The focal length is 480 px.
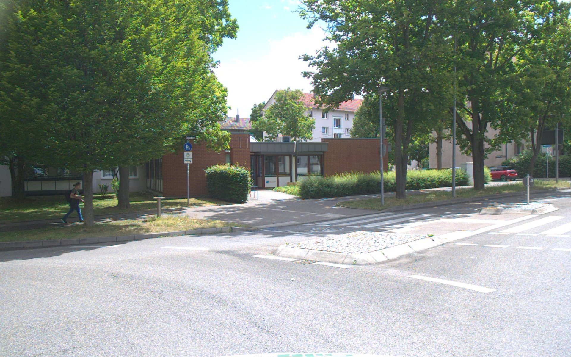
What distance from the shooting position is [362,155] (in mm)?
37479

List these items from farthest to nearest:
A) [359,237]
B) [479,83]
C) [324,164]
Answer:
[324,164]
[479,83]
[359,237]

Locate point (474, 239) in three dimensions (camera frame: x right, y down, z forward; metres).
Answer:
(4.39, 1.44, 11.45)

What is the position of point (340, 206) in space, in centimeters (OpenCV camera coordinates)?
(232, 138, 2230)

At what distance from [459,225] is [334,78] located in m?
10.9

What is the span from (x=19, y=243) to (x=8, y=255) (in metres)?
1.58

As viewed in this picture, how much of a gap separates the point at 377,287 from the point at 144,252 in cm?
677

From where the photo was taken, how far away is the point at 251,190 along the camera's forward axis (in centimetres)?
3048

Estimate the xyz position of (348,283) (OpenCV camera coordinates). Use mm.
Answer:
(871, 1524, 7158)

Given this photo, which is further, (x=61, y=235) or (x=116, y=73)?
(x=61, y=235)

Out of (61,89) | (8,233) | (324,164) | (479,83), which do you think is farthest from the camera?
(324,164)

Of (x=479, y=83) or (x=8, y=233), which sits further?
(x=479, y=83)

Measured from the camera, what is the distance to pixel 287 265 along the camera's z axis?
901 centimetres

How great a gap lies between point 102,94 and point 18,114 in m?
2.86

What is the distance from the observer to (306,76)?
22.6 meters

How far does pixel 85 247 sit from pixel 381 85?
14903 millimetres

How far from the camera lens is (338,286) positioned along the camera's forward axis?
6977 millimetres

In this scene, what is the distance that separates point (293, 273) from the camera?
808 cm

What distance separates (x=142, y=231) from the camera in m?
15.3

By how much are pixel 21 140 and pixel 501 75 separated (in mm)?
24309

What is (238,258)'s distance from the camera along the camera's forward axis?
10208 mm

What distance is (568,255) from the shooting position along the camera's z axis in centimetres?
871

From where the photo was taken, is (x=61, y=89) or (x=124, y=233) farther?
(x=124, y=233)
